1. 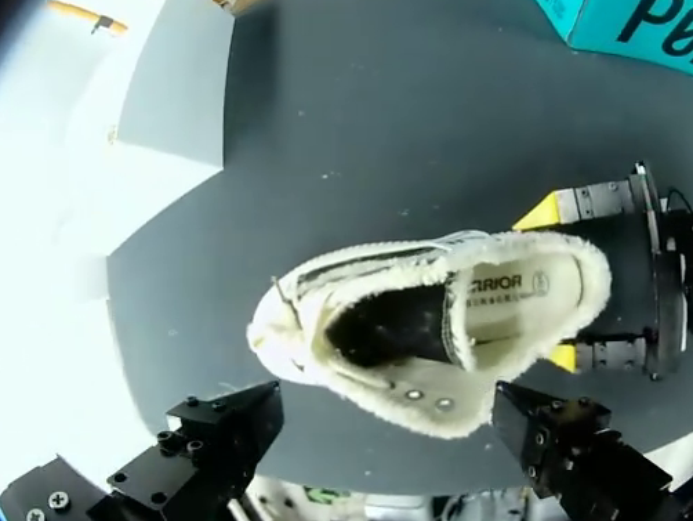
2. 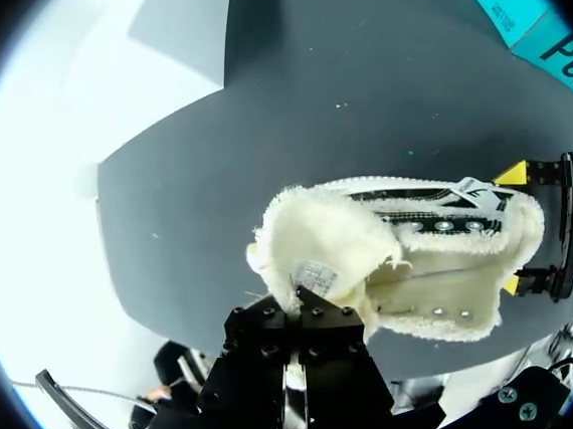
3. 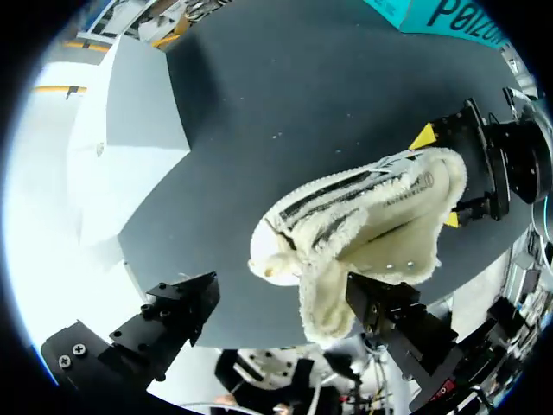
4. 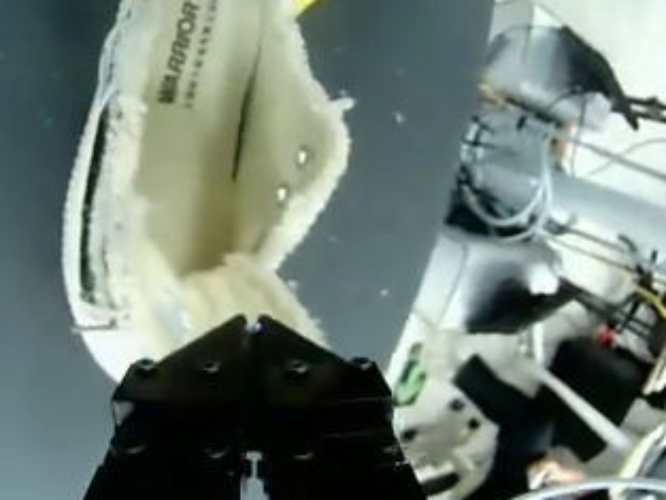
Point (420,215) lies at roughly 33.0cm from the camera.
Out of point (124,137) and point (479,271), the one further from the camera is point (479,271).
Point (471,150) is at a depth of 109.1cm.
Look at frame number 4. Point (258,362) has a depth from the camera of 9.3cm.
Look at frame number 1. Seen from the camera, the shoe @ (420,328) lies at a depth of 14.8cm.
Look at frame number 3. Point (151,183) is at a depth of 25.3cm.
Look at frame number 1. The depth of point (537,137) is 18.0cm.
